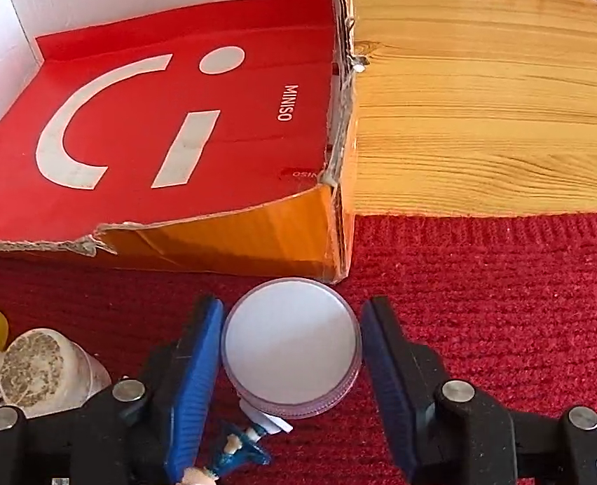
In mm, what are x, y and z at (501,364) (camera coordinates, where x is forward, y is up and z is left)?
(138, -45, -72)

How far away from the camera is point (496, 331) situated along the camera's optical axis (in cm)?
14.6

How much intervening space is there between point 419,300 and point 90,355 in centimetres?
13.1

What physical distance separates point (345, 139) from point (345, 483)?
11.1cm

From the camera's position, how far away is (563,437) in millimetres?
64

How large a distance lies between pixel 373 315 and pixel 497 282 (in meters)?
0.078

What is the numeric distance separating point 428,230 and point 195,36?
0.744 ft

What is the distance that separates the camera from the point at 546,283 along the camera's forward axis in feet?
0.501

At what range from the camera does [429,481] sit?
0.219ft

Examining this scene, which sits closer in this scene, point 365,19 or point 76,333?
point 76,333

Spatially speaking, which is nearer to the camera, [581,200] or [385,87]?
[581,200]

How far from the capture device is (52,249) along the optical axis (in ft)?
0.414

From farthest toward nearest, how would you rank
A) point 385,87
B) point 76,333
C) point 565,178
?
point 385,87, point 565,178, point 76,333

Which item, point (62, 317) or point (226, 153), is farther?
point (226, 153)

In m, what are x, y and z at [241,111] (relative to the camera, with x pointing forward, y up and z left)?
(0.235, 0.073, 0.032)

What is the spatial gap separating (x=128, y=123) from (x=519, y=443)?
0.253 meters

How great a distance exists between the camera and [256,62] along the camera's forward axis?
0.264m

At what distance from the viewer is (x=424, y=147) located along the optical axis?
214 millimetres

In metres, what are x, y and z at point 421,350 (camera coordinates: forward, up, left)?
(0.091, -0.024, -0.027)

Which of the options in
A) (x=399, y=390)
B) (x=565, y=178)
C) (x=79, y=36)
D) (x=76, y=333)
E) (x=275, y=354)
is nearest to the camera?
(x=399, y=390)

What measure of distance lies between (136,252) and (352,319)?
74mm

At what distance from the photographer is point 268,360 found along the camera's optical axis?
109 mm

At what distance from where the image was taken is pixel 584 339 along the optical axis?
0.137 metres
